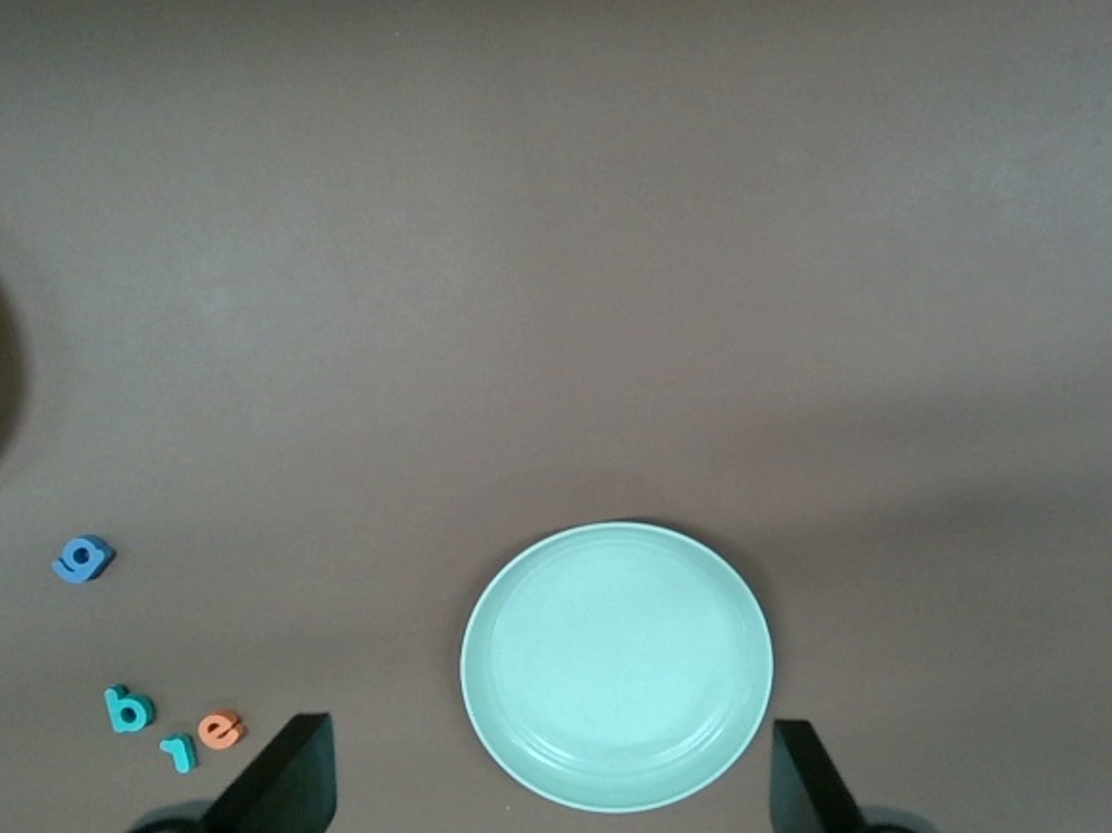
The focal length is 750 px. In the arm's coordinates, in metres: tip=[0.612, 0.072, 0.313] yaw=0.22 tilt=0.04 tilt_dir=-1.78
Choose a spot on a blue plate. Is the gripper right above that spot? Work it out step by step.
Blue plate: pixel (614, 664)
Spot straight below the gripper: (594, 485)
Offset right in the image ~ 0.012 m
Offset up in the image ~ -0.121 m
Image right, in the arm's axes = (cos(yaw), sin(yaw)) = (cos(0.22), sin(0.22)) = (0.976, 0.218)
Image up, in the arm's axes = (-sin(yaw), cos(yaw)) = (-0.218, 0.976)
Move = offset right * image right + offset up * image up = 0.012 * (0.976, 0.218) + (-0.121) * (-0.218, 0.976) = (0.038, -0.115) m
Goal = tip + move = (0.612, 0.072) + (0.038, -0.115) = (0.650, -0.043) m
Length of the move = sqrt(0.038**2 + (-0.115)**2) = 0.121 m
Lined up (within 0.02 m)? 0.121 >= 0.02, so no
